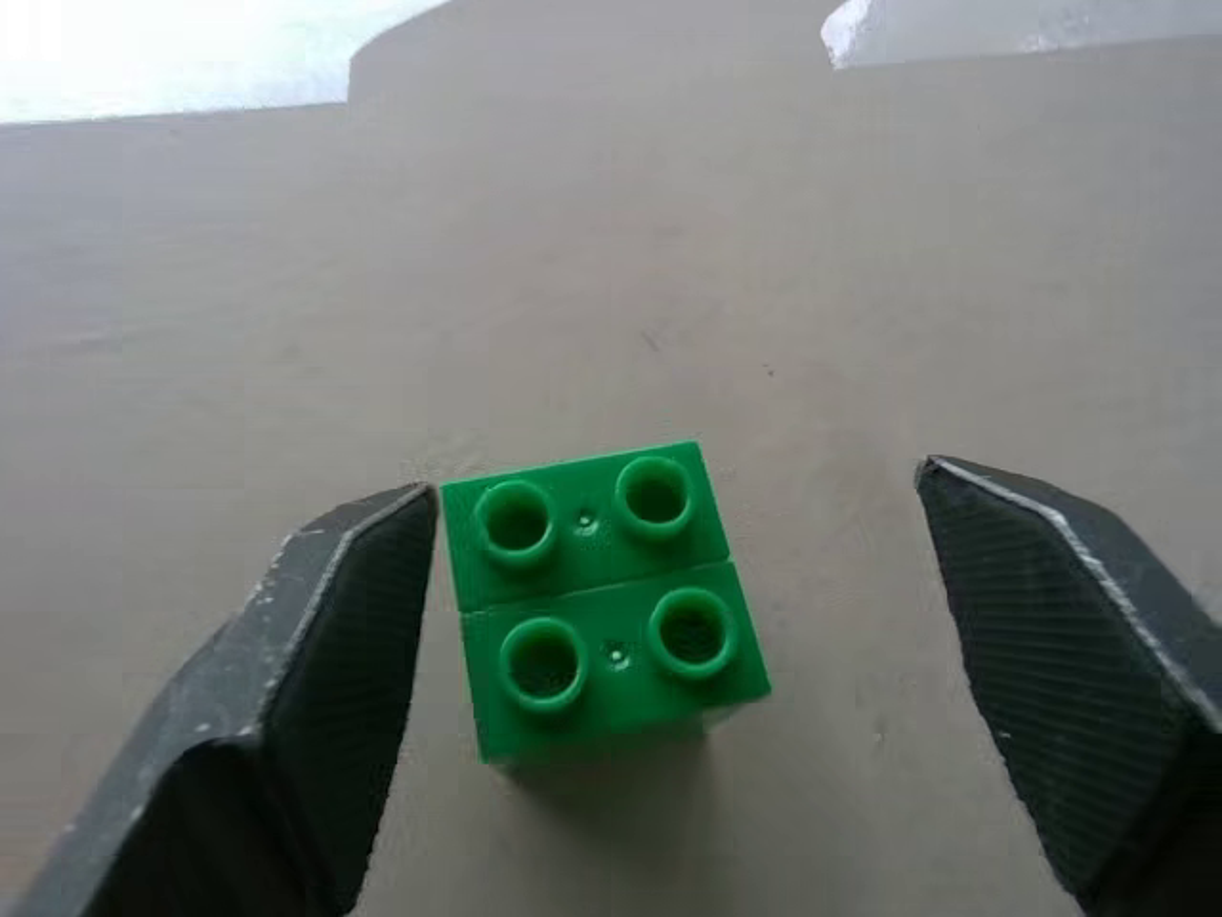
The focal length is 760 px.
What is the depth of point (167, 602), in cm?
12.8
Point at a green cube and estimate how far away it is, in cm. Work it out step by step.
Pixel: (602, 604)
Edge pixels: (462, 630), (739, 581)
Span in the image = sqrt((739 - 462)^2 + (630 - 581)^2) = 281 px
True span: about 3.5 cm
Depth = focal length * true span / span in the image = 760 * 3.5 / 281 = 9.5 cm
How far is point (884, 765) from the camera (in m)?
0.119
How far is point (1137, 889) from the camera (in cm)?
6.3
